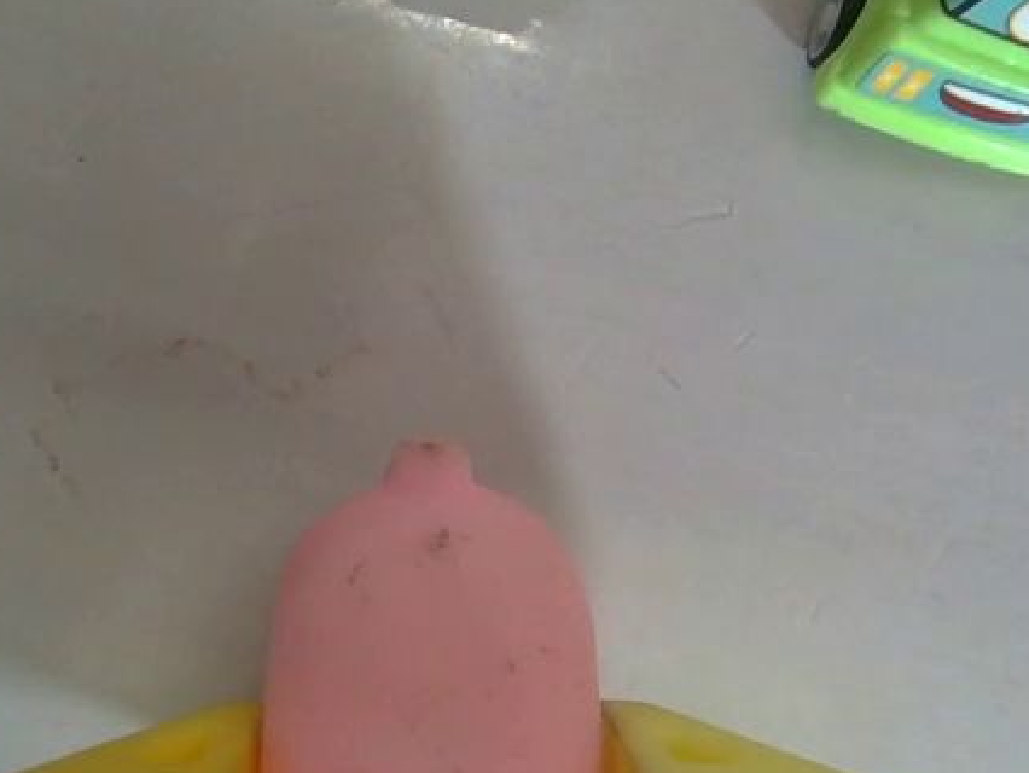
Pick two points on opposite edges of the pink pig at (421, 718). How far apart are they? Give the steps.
True size ≈ 2.8 cm
Endpoints: (264, 718), (602, 718)
Size in pixels = 602 − 264 = 338 px
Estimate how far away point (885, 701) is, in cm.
9.9
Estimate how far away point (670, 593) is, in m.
0.10
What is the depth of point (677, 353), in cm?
10.4
